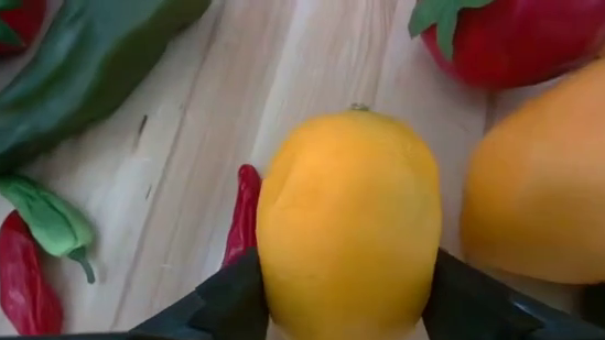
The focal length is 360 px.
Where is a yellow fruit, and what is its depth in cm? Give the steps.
Pixel: (348, 238)
Opposite edges: (256, 237), (438, 247)
Span in the image = sqrt((438 - 256)^2 + (247 - 237)^2) = 182 px
Physical span ≈ 4.6 cm
Distance from the camera = focal length * physical span / span in the image = 360 * 4.6 / 182 = 9.1 cm
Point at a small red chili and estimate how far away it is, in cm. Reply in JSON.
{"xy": [244, 215], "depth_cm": 13.2}
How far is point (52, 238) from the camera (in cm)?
13.1
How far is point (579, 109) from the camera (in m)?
0.090
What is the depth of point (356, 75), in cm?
14.9
